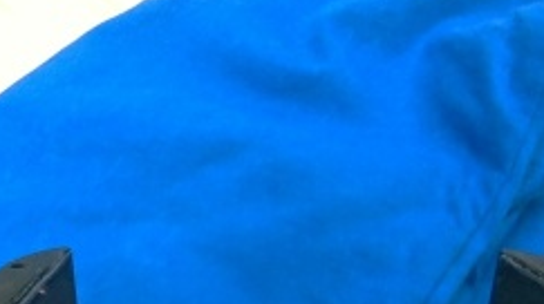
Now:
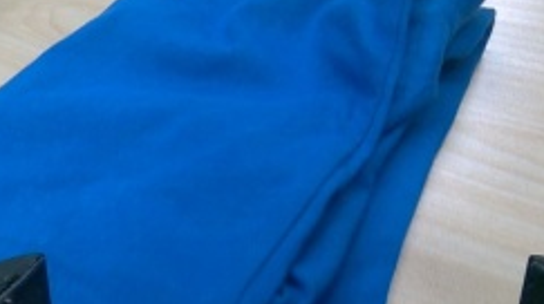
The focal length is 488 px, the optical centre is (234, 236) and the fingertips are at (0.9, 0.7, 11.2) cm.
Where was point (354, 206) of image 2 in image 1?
out of view
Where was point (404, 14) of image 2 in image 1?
out of view
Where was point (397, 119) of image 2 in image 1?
[521, 203]
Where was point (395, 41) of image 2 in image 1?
[538, 103]
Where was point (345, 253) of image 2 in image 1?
out of view
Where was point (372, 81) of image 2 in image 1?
[500, 150]
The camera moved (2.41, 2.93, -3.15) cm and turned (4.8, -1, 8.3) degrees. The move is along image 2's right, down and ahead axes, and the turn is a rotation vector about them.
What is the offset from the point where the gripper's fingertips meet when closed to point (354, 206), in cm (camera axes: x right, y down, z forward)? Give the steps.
In image 1: out of view, so can't triangulate
Depth by eye: about 14.8 cm
Right of the camera = (x - centre x) * depth / focal length = (354 - 234) * 14.8 / 488 = 3.6 cm
Down from the camera = (y - centre y) * depth / focal length = (206 - 236) * 14.8 / 488 = -0.9 cm
From the fingertips = (right, down, depth) - fingertips = (3.6, -0.9, 14.8) - (0.9, 0.7, 11.2) = (2.7, -1.6, 3.6) cm
Between the fingers? no
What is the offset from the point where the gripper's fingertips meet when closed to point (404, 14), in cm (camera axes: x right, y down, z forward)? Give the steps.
In image 1: out of view, so can't triangulate
Depth by eye: about 16.2 cm
Right of the camera = (x - centre x) * depth / focal length = (404 - 234) * 16.2 / 488 = 5.6 cm
Down from the camera = (y - centre y) * depth / focal length = (14 - 236) * 16.2 / 488 = -7.4 cm
From the fingertips = (right, down, depth) - fingertips = (5.6, -7.4, 16.2) - (0.9, 0.7, 11.2) = (4.7, -8.1, 5.0) cm
Between the fingers? no
